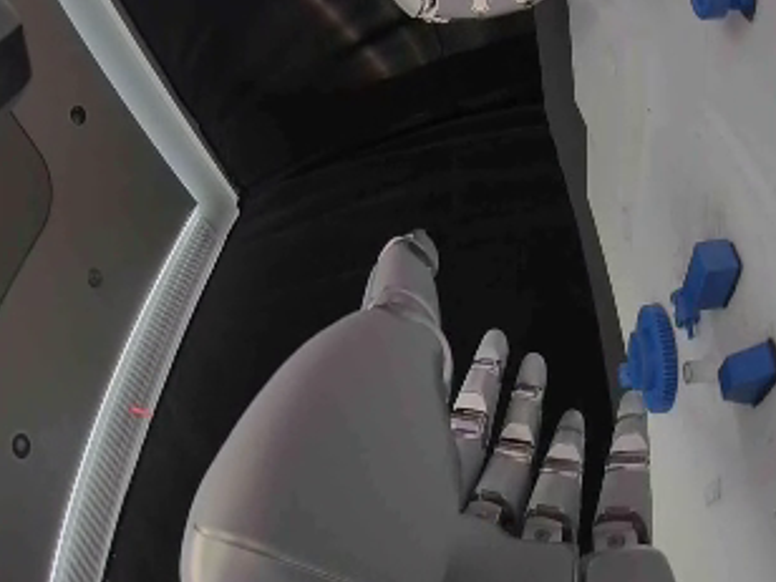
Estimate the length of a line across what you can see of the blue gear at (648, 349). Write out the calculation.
Actual size ≈ 5.6 cm
Edges: (648, 306), (648, 409)
Apparent size = 409 - 306 = 103 px
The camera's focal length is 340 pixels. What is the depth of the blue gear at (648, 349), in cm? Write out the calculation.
Distance = focal length * actual size / apparent size = 340 * 5.6 / 103 = 18.5 cm
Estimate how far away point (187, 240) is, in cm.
138.3
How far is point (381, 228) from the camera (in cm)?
104.7
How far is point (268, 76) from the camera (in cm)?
129.1
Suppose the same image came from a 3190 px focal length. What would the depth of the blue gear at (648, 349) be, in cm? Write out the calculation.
Distance = focal length * actual size / apparent size = 3190 * 5.6 / 103 = 173.4 cm
